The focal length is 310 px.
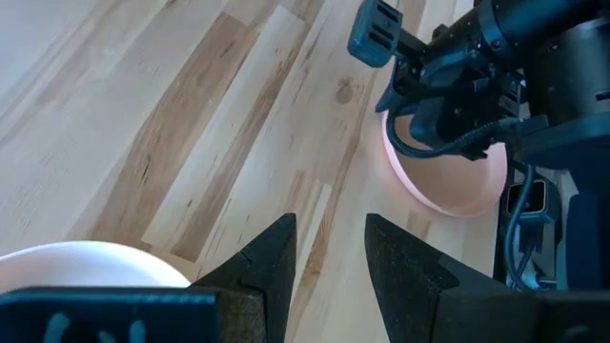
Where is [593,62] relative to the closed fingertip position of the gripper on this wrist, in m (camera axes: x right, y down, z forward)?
(0.133, -0.075, 0.043)

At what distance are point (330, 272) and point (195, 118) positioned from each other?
184mm

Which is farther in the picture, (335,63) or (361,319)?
(335,63)

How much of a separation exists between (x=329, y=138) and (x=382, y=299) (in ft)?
0.802

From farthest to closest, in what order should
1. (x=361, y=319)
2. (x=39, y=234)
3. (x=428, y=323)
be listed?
(x=361, y=319) → (x=39, y=234) → (x=428, y=323)

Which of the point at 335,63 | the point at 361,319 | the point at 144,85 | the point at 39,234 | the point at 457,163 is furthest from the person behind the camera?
the point at 457,163

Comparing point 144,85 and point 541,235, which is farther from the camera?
point 541,235

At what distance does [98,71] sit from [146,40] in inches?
1.97

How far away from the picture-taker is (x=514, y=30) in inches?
7.58

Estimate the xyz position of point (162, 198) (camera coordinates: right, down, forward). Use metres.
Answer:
(-0.115, 0.020, 0.244)

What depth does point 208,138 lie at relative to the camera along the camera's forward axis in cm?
27.1

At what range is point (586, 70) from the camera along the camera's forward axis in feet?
0.503

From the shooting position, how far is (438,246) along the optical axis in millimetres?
343

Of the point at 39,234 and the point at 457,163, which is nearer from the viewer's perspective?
the point at 39,234

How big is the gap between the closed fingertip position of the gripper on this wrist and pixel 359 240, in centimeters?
20.5

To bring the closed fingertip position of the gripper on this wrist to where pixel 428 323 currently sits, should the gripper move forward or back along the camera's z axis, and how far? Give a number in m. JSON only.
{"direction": "back", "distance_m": 0.045}

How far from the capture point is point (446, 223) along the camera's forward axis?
1.169ft

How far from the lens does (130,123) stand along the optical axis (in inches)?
9.81

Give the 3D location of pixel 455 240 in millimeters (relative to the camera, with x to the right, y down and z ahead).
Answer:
(171, 77, 355)

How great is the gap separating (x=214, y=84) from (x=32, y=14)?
14.4cm

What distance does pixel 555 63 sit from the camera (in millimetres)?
166

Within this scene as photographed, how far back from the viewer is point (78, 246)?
19.8 cm

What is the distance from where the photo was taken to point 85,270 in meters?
0.207

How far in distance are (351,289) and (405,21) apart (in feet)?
1.176

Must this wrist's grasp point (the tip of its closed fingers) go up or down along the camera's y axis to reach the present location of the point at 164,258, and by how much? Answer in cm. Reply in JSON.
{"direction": "down", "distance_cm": 4.5}

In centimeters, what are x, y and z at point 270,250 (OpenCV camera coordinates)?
(-0.9, 1.9, 7.6)

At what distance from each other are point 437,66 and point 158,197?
243mm
